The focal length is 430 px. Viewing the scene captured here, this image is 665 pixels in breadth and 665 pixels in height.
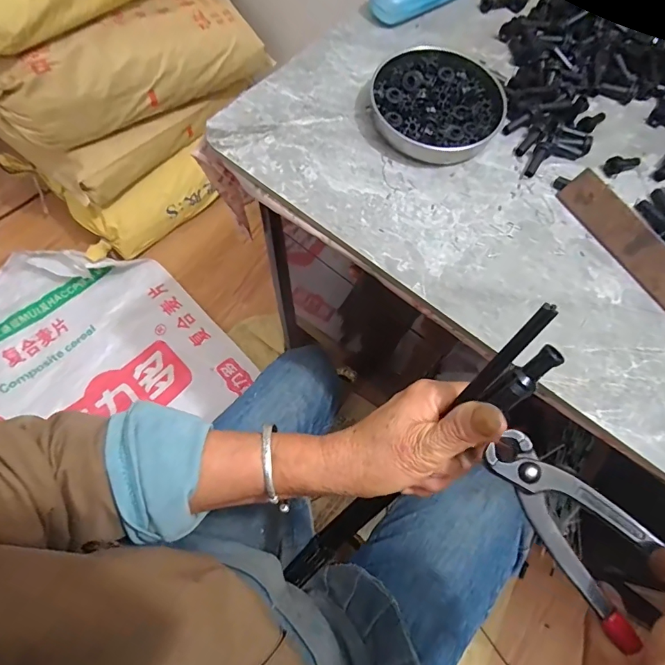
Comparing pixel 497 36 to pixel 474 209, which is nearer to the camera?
pixel 474 209

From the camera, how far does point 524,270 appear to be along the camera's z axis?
0.408 meters

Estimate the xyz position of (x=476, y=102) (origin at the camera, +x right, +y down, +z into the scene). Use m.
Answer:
(0.157, -0.248, 0.471)

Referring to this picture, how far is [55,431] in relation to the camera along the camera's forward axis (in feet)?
0.887

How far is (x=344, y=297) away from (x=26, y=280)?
0.888 m

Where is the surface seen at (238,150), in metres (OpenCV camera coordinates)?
(-0.096, -0.185, 0.451)

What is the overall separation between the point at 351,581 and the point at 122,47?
110.2cm

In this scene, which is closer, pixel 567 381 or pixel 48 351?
pixel 567 381

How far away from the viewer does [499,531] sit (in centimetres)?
44.2

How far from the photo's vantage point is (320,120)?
1.554 ft

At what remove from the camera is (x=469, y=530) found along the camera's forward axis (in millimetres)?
433

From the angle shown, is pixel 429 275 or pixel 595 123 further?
pixel 595 123

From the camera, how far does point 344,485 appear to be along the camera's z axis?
26.1 centimetres

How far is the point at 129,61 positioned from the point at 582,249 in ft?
3.278

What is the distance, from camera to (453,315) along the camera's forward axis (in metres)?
0.382

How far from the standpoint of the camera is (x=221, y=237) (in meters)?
1.324

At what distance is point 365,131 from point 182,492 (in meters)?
0.396

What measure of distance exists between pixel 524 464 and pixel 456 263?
0.733 ft

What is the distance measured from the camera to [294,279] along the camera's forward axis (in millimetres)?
1250

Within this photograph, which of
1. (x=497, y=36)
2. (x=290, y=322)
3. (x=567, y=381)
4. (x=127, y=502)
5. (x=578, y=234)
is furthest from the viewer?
(x=290, y=322)

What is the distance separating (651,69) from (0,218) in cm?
161.9

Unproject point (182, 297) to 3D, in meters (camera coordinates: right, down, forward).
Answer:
(-0.422, -0.094, 1.231)

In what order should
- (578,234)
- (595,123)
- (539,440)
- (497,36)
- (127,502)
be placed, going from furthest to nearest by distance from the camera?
(539,440), (497,36), (595,123), (578,234), (127,502)
